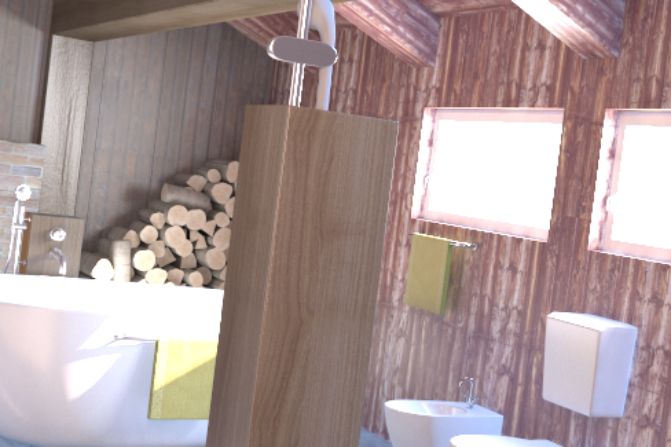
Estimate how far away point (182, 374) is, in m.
5.320
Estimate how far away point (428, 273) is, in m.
5.973
